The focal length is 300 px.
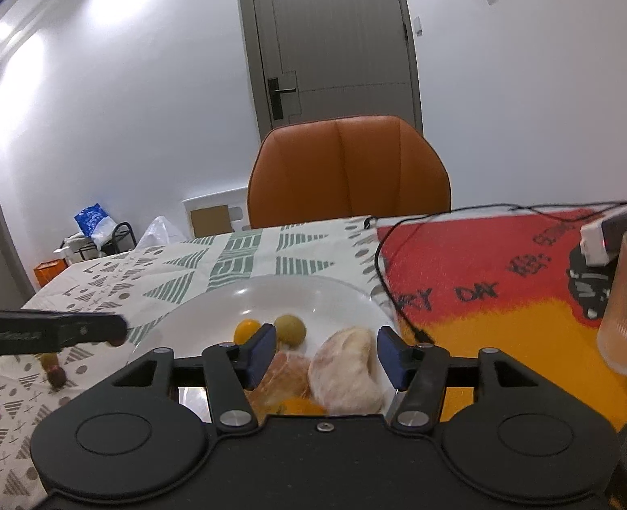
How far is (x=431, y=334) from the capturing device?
0.238m

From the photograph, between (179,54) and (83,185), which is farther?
(83,185)

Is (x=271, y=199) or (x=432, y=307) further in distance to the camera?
(x=271, y=199)

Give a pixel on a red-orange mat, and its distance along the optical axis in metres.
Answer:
(499,274), 0.293 metres

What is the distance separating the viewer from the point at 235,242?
0.468 meters

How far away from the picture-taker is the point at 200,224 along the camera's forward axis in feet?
5.562

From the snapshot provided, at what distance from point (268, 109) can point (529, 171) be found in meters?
1.281

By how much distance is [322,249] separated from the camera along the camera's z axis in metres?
0.395

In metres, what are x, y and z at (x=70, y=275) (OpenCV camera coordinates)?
(-0.511, 0.040, 0.481)

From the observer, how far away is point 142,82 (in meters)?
1.357

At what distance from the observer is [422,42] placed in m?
1.166

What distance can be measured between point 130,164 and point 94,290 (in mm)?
1555

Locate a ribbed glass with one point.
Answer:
(622, 303)

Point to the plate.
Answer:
[219, 305]

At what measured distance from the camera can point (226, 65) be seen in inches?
53.11

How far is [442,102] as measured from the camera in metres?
1.163

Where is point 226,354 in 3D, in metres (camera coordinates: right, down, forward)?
(-0.028, 0.031, 0.090)

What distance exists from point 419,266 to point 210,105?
5.095ft

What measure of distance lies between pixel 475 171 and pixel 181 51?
1618mm
